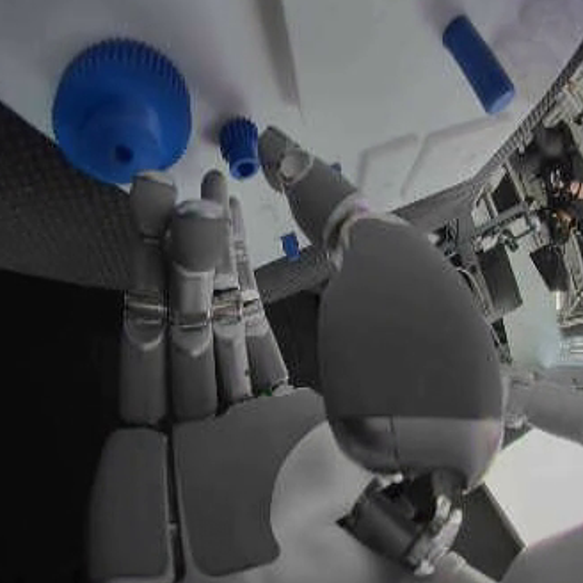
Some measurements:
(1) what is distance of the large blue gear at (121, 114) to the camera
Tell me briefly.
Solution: Somewhere near 6.2 centimeters.
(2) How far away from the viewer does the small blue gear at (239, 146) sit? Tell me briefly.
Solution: Depth: 10.7 centimeters.
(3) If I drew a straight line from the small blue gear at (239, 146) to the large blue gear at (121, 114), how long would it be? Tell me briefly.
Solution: Around 5.7 centimeters.
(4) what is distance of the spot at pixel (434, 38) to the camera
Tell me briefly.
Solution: 7.4 centimeters or so.
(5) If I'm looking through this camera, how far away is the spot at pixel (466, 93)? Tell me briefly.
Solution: About 11.9 centimeters from the camera.
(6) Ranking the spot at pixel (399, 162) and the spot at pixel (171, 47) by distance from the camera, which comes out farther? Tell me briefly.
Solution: The more distant is the spot at pixel (399, 162).
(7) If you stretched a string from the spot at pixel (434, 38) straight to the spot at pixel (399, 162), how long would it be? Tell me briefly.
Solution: Just about 11.6 centimeters.
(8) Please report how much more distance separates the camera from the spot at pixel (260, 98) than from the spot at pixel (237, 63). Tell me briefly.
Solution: Around 2.1 centimeters, I think.
